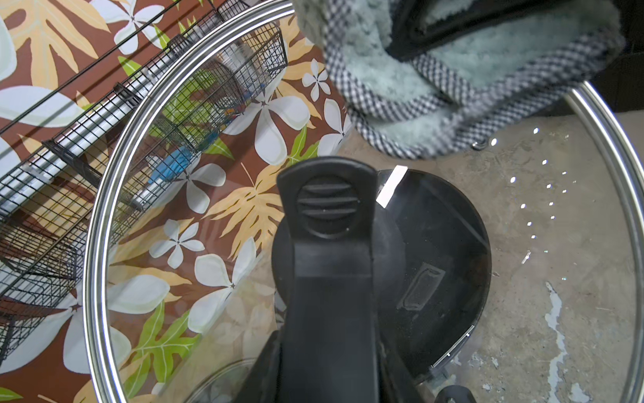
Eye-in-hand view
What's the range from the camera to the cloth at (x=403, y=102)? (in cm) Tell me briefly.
The cloth at (x=403, y=102) sits 11.5cm from the camera.
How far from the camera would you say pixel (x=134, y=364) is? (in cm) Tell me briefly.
The distance from the camera to pixel (x=134, y=364) is 53.9cm.
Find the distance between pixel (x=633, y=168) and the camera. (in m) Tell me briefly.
The distance from the camera to pixel (x=633, y=168) is 0.119m.
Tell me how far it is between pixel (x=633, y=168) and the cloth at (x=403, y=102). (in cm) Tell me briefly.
Between pixel (x=633, y=168) and the cloth at (x=403, y=102), the distance is 11.5cm.
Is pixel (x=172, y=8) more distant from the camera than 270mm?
yes
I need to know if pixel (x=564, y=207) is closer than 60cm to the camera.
yes
